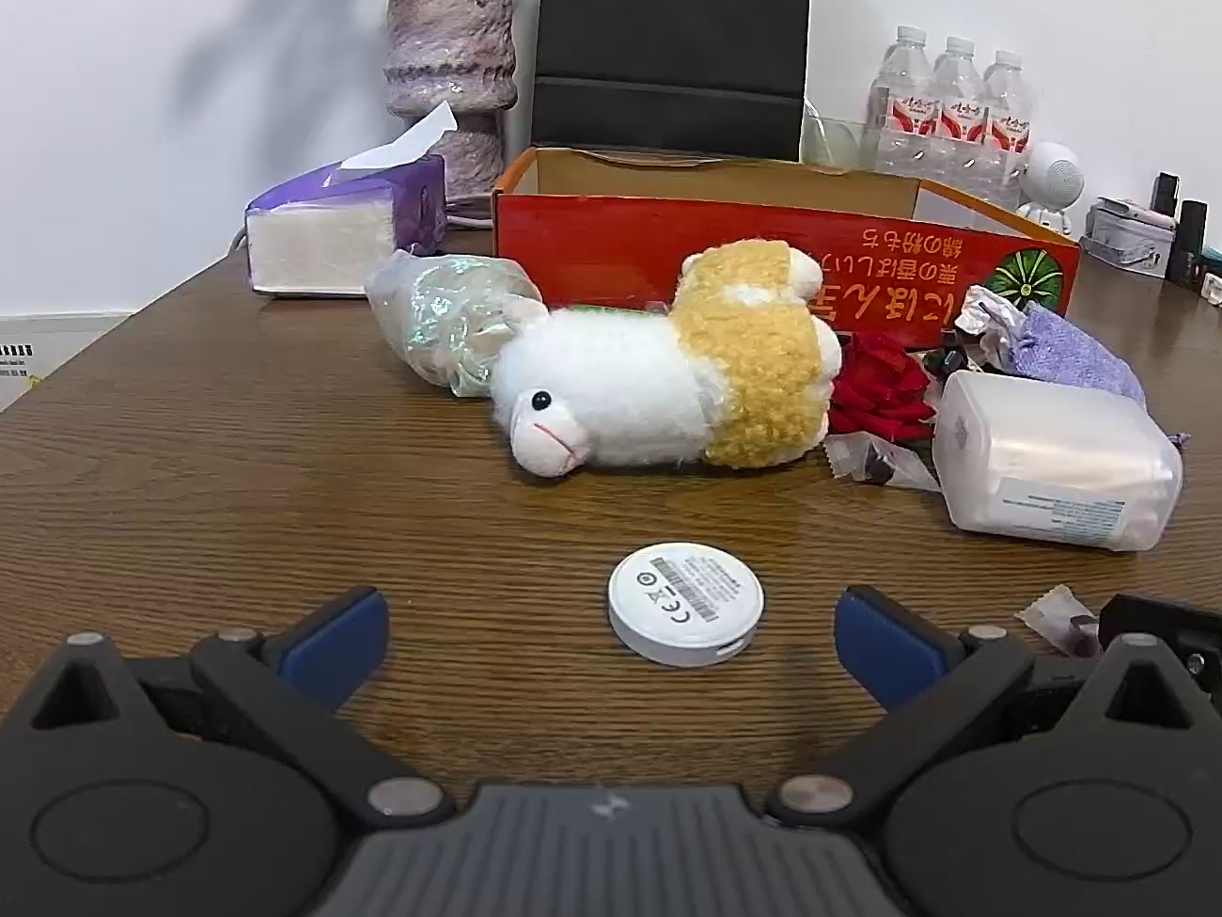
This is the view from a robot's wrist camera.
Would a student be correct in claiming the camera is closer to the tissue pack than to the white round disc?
No.
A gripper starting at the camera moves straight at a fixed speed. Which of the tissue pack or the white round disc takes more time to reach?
The tissue pack.
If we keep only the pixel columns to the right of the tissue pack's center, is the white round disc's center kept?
Yes.
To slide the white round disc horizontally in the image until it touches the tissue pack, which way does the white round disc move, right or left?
Left.
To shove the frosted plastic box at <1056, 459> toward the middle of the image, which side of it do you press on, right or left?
Right.
